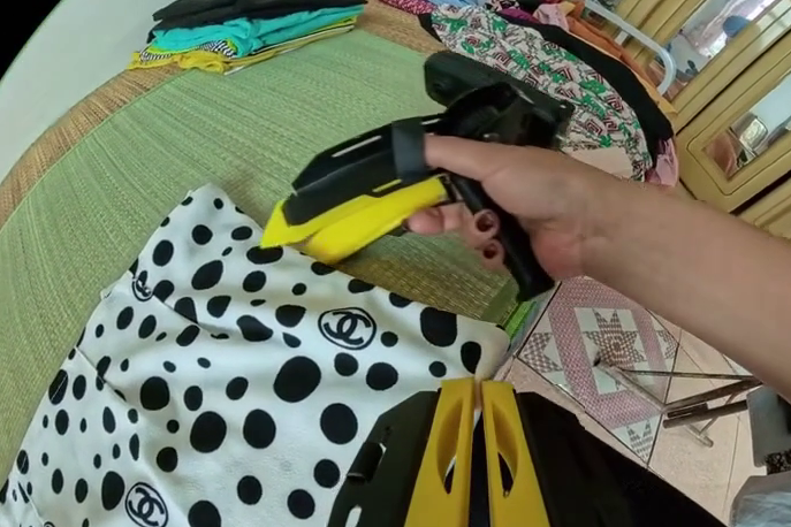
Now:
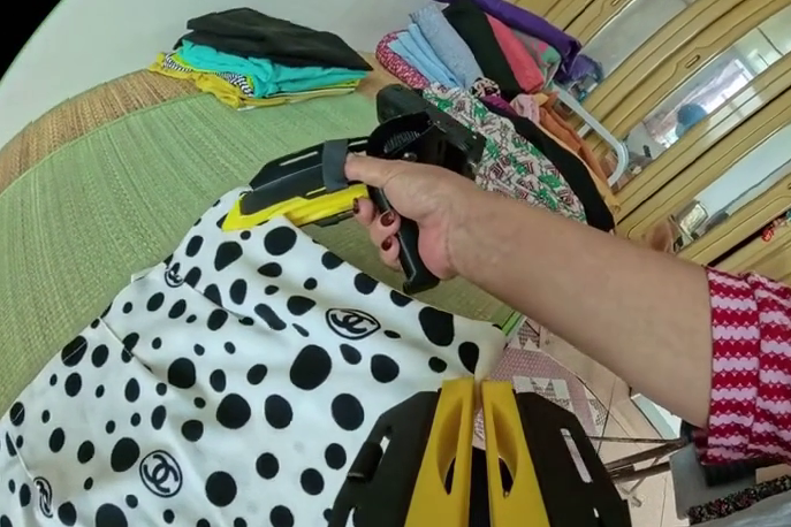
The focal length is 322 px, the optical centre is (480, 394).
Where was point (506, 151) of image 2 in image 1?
[536, 60]
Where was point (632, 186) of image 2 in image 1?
[685, 95]
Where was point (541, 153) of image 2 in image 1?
[578, 59]
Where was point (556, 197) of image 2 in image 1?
[604, 103]
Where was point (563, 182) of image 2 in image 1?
[609, 87]
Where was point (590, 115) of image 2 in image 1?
[625, 22]
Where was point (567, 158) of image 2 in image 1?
[609, 63]
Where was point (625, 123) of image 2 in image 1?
[665, 29]
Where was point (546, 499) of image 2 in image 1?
on the gripper
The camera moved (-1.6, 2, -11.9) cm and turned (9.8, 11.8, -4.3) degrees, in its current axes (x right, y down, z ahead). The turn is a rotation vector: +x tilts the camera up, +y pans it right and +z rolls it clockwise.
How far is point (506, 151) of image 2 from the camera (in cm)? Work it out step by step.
In image 1: (536, 60)
Lens distortion: too large to triangulate
Depth ≈ 72.2 cm
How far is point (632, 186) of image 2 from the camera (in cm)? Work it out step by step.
In image 1: (685, 95)
Lens distortion: too large to triangulate
Depth ≈ 129.5 cm
